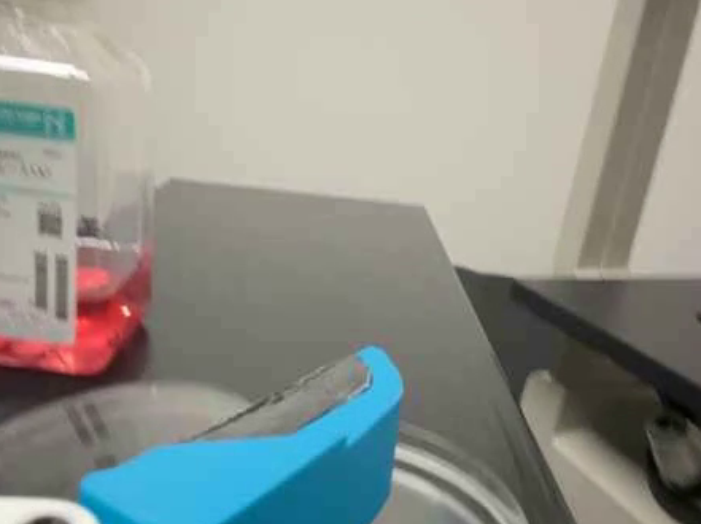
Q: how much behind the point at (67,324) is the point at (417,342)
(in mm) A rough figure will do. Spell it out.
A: Ninety-three millimetres
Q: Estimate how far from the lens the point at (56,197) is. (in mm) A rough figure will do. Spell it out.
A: Two hundred fifty-six millimetres
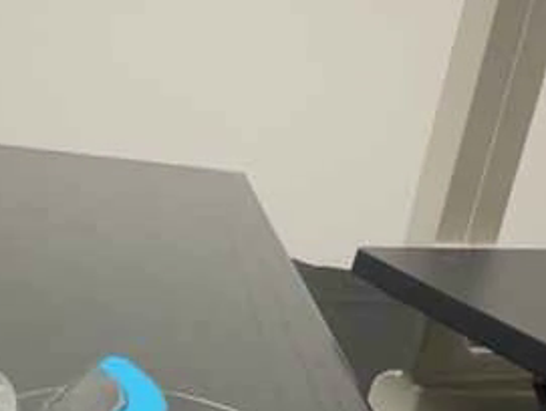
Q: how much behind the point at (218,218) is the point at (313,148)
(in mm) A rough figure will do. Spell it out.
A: Seven hundred twenty-four millimetres
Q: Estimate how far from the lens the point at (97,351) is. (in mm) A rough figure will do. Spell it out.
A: Three hundred six millimetres
